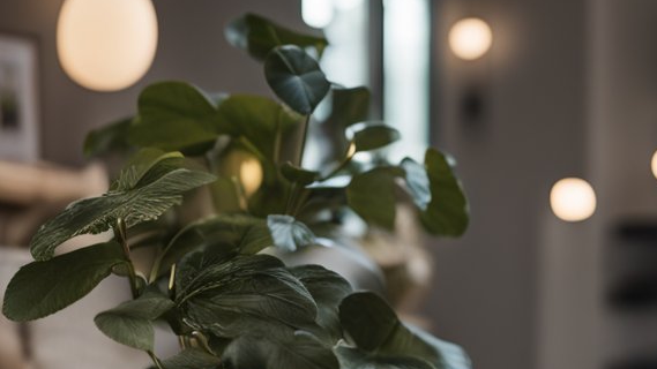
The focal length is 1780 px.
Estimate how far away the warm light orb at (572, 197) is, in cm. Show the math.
Endpoints: (548, 200), (596, 200)
Physical size ≈ 20.0 cm
Size in pixels = 596 - 548 = 48 px
Depth = focal length × physical size / size in pixels = 1780 × 20.0 / 48 = 741.7 cm
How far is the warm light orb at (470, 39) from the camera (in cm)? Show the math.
Endpoints: (448, 39), (493, 39)
Physical size ≈ 18.2 cm
Size in pixels = 493 - 448 = 45 px
Depth = focal length × physical size / size in pixels = 1780 × 18.2 / 45 = 719.9 cm
